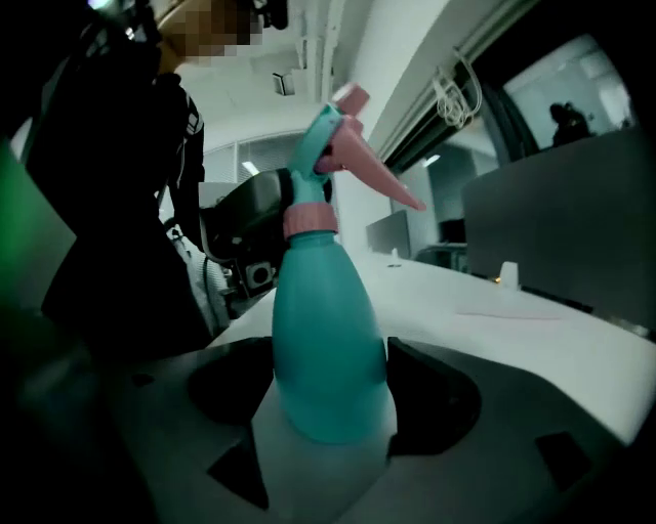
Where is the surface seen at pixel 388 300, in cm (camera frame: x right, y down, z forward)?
(12.4, 7.7, 30.0)

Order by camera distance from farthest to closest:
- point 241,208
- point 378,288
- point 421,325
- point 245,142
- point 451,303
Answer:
1. point 245,142
2. point 378,288
3. point 451,303
4. point 421,325
5. point 241,208

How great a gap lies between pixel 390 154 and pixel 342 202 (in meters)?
0.694

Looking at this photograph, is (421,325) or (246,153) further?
(246,153)

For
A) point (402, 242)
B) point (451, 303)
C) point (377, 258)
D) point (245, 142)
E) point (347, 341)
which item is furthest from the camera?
point (245, 142)

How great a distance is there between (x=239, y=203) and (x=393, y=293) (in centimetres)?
33.7

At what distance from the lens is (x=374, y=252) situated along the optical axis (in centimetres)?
124.0

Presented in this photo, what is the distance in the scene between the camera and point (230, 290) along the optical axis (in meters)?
1.176

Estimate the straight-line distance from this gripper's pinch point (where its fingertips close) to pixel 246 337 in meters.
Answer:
0.179

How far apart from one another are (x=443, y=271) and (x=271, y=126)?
7.466 ft

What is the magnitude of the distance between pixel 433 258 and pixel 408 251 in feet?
4.254

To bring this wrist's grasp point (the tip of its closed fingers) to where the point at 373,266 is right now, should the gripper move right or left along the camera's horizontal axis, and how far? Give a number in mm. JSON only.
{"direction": "right", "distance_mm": 212}

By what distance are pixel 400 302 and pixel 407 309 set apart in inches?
1.43

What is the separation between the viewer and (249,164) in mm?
1542

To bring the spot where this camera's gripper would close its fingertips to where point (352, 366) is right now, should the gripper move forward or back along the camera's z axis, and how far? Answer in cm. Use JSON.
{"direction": "back", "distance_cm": 4.7}

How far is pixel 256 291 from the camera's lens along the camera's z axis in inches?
6.32

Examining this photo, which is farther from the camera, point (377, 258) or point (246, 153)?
point (246, 153)

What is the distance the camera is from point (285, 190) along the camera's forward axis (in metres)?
0.076

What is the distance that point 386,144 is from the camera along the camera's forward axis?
1111 millimetres

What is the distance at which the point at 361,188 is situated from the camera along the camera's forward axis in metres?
1.637

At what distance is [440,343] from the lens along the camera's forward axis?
14.6 cm

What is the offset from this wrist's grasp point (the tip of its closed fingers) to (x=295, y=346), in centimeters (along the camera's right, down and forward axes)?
(-0.7, -1.6, -4.4)

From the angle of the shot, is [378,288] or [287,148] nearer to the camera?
[378,288]

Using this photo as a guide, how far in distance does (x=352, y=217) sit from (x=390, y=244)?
2.897ft

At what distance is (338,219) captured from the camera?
167.4 centimetres

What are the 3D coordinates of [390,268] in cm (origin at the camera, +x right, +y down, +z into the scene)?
(24.9, 2.4, 60.0)

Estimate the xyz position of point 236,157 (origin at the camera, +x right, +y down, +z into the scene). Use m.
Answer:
(-1.113, -1.281, 1.491)
